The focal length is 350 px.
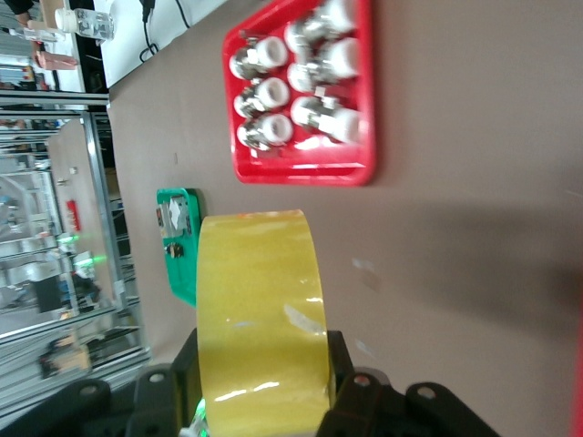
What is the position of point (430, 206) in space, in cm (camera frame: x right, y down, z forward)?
(15.4, -1.6, 39.7)

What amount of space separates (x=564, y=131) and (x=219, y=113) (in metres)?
0.609

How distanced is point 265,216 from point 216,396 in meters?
0.076

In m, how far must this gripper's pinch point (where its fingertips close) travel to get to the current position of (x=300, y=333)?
0.038

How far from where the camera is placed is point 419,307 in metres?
0.431

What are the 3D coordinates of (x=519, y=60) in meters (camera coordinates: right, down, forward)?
(0.197, -0.139, 0.305)

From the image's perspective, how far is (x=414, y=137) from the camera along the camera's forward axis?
397mm

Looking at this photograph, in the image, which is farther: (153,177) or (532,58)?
(153,177)

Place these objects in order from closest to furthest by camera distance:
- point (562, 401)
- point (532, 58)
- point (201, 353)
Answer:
1. point (201, 353)
2. point (532, 58)
3. point (562, 401)

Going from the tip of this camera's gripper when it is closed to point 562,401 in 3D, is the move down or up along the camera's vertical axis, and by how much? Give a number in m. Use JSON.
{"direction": "down", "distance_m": 0.109}

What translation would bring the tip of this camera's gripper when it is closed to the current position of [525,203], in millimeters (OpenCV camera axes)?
(223, -75, 157)

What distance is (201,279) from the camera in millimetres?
139

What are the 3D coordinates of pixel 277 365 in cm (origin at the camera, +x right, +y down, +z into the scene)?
(-0.6, 5.4, 13.1)

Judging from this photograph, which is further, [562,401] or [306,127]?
[306,127]

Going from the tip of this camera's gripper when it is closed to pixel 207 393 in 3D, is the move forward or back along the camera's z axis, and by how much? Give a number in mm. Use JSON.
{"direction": "back", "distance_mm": 33}

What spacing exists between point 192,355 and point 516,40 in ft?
1.167

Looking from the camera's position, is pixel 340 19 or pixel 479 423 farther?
pixel 340 19

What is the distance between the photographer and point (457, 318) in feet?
1.293

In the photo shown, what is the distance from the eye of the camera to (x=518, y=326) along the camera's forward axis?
0.344m

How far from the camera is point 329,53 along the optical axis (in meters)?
0.410

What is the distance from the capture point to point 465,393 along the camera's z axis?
1.318 feet

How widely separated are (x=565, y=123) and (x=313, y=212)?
338 mm

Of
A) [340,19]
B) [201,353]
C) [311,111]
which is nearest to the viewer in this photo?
[201,353]

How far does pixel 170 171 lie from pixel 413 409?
1.017 m

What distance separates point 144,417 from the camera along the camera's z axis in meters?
0.093

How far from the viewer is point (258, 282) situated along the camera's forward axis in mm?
137

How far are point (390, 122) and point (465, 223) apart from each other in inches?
5.73
